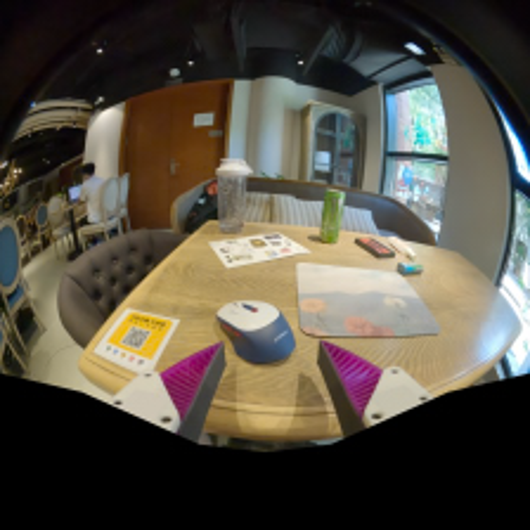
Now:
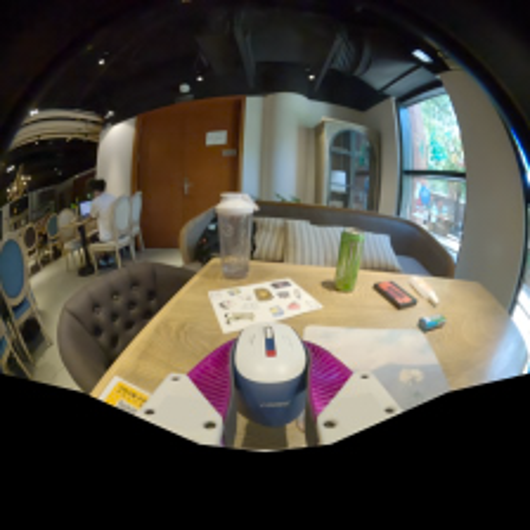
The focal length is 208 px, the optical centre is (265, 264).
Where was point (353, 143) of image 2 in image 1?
[339, 125]
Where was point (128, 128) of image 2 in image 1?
[117, 113]
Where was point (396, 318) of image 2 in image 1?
[376, 264]
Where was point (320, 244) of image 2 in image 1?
[305, 215]
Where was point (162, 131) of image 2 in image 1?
[150, 114]
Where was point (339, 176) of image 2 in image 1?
[323, 156]
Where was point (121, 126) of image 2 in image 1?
[110, 111]
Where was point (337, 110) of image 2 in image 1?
[323, 93]
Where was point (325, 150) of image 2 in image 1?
[310, 131]
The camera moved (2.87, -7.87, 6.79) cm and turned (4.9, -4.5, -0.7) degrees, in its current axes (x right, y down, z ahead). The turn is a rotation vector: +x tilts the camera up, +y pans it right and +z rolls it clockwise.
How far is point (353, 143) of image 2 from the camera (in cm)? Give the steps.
Same point in image 1: (339, 125)
Lens distortion: too large to triangulate
Estimated depth ≈ 226.8 cm
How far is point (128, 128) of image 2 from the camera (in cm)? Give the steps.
Same point in image 1: (117, 113)
Lens distortion: too large to triangulate
Estimated depth ≈ 241.6 cm
